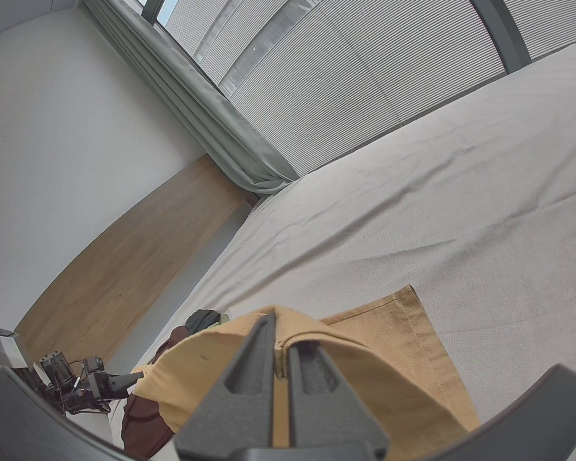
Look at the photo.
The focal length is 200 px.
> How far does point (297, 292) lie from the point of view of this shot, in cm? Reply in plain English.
The camera is separated from point (297, 292) by 42.8 centimetres.
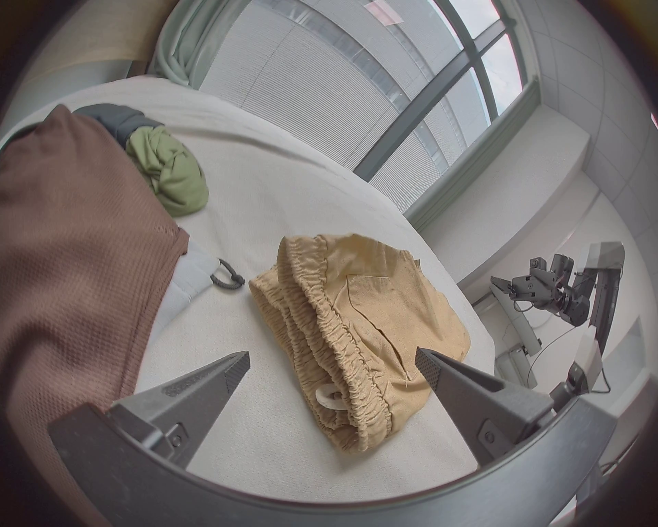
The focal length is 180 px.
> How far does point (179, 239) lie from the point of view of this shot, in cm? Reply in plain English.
The camera is separated from point (179, 239) by 11.3 centimetres.
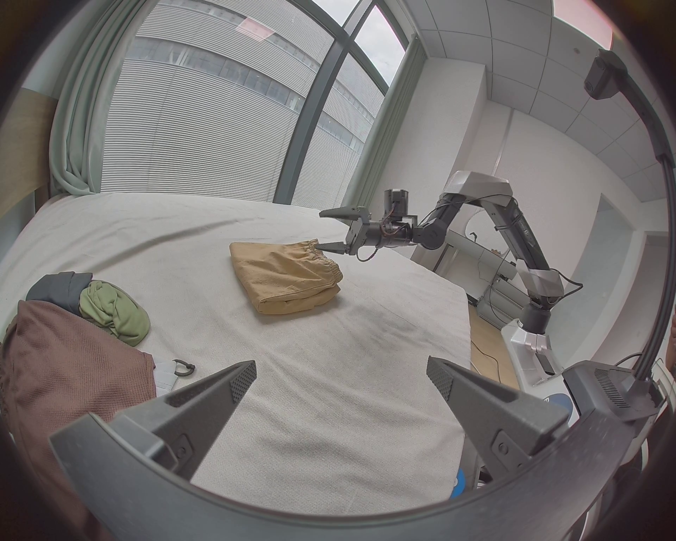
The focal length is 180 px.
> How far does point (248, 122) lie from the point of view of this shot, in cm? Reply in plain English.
The camera is separated from point (248, 122) by 94.3 centimetres.
